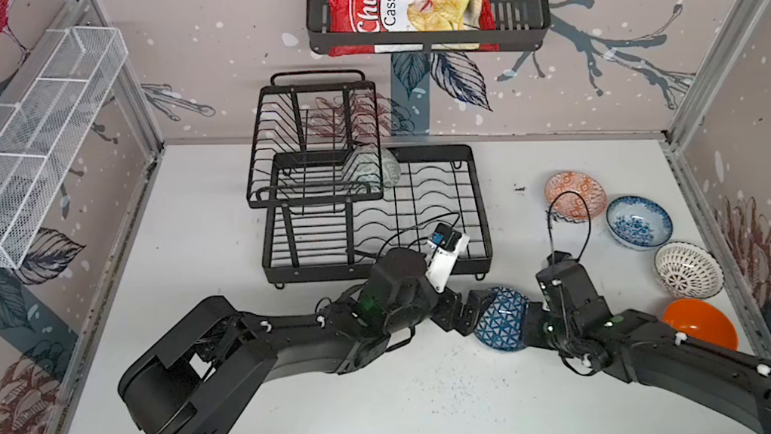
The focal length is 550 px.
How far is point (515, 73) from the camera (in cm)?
117.8
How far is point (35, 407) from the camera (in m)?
0.869
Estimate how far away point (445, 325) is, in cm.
79.3
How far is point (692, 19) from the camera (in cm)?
106.7
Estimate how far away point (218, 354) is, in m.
0.528
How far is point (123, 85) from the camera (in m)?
1.144
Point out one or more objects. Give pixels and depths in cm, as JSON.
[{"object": "blue floral ceramic bowl", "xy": [638, 220], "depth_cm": 107.7}]
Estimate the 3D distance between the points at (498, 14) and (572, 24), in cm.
20.8
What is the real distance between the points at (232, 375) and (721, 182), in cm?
106.8
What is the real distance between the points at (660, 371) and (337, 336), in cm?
35.3
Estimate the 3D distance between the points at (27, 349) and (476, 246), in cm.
76.9
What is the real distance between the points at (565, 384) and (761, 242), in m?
0.470
